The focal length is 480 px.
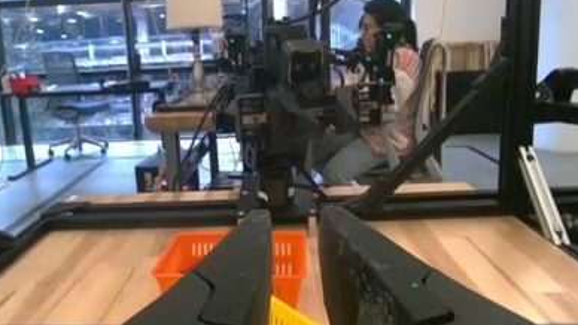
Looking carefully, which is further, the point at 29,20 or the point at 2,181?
the point at 29,20

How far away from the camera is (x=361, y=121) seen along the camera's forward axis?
2.000ft

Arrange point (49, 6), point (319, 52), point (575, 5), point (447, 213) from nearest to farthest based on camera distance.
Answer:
point (319, 52) < point (447, 213) < point (575, 5) < point (49, 6)

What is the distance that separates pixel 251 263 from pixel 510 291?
1.758 feet

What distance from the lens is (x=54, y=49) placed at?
420.5 centimetres

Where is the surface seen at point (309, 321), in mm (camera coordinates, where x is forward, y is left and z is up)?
(431, -17, -139)

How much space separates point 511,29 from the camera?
0.698 m

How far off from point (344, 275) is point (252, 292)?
24 mm

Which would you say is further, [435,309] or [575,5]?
[575,5]

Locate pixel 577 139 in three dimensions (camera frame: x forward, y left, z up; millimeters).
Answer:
(3955, -2272, 186)

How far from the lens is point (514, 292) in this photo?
1.755ft

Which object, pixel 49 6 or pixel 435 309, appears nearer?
pixel 435 309

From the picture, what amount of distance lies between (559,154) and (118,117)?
3750mm

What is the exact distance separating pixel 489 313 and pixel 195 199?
83.2cm

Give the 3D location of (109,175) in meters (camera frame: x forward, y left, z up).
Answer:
(3.896, 1.485, -0.105)

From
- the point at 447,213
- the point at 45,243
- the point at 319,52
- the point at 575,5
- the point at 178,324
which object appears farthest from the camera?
the point at 575,5

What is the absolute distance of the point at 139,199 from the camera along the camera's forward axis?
87.4 cm

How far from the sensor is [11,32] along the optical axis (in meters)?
4.173

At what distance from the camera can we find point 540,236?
67.9 cm

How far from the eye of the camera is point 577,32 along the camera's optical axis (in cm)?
378.4

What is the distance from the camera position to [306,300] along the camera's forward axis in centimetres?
53.3

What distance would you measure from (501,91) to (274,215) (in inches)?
15.14

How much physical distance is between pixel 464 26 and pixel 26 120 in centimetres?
400.1
